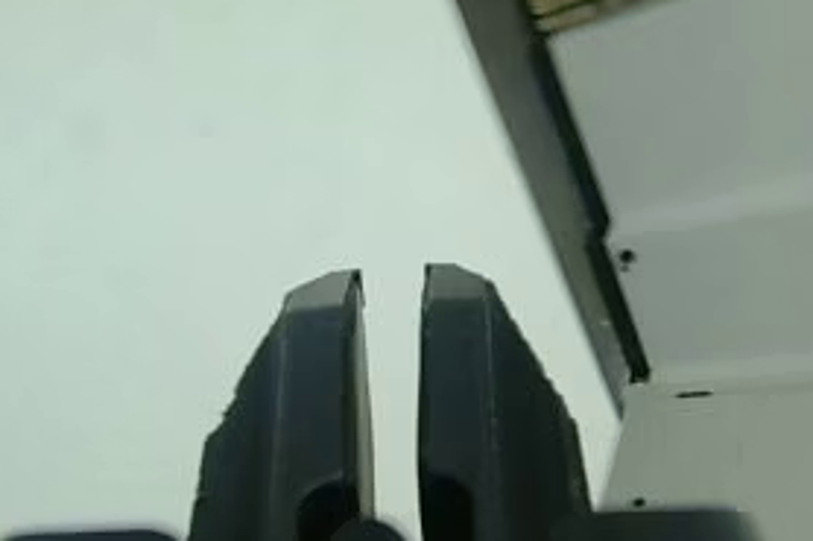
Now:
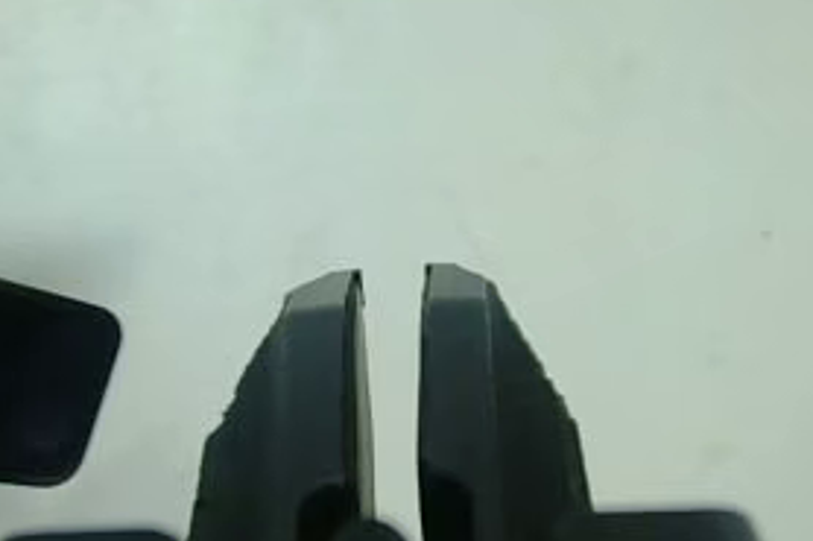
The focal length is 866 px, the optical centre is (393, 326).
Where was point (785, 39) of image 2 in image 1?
[253, 80]
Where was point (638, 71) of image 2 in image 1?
[92, 131]
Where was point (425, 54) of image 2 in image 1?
out of view
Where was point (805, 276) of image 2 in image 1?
[365, 264]
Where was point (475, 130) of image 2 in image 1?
out of view
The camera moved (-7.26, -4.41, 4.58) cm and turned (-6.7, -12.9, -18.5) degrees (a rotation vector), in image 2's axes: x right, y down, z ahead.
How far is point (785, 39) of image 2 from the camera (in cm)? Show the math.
Same point in image 1: (253, 80)
Lens distortion: small
Corrected for the turn = (253, 80) rotated by (6.7, 12.9, 18.5) degrees = (550, -34)
Disparity in x = 550 - 785 = -235 px
Pixels from centre = 550 - 393 = 157 px
Depth = (focal length * move right - pixels from centre * move ahead) / disparity = (866 * (-7.26) - 157 * 4.58) / (-235) = (-6287.16 - 719.06) / (-235) = -7006.22 / (-235) = 29.8 cm
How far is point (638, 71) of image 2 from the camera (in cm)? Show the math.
Same point in image 1: (92, 131)
Lens distortion: small
Corrected for the turn = (92, 131) rotated by (6.7, 12.9, 18.5) degrees = (379, -22)
Disparity in x = 379 - 638 = -259 px
Pixels from centre = 379 - 393 = -14 px
Depth = (focal length * move right - pixels from centre * move ahead) / disparity = (866 * (-7.26) - (-14) * 4.58) / (-259) = (-6287.16 - (-64.12)) / (-259) = -6223.04 / (-259) = 24.0 cm
